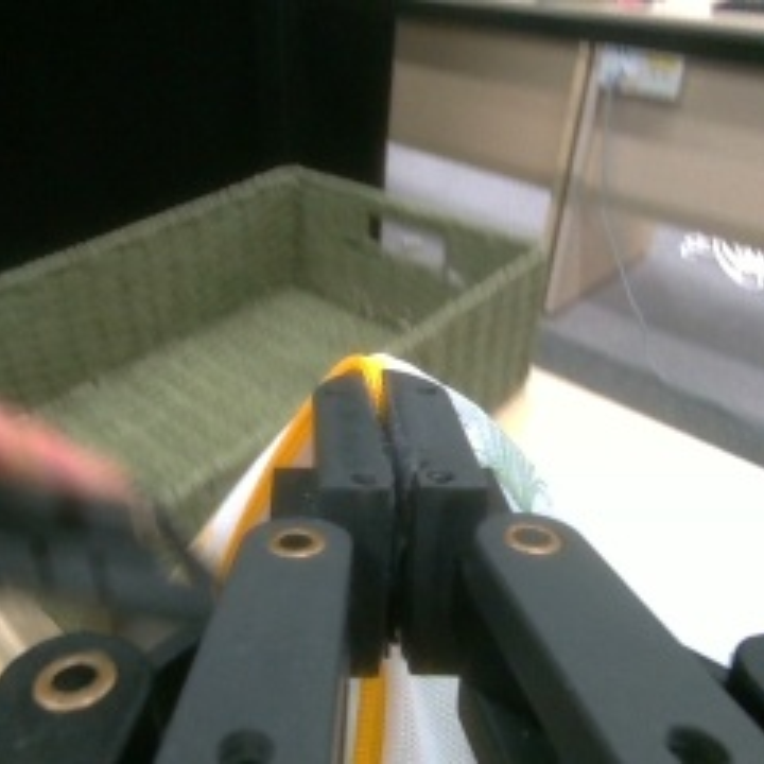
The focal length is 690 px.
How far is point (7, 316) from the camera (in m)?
0.471
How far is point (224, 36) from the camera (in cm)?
91.3
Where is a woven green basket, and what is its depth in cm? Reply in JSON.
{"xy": [163, 335], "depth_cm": 58.2}
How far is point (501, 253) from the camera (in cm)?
51.4
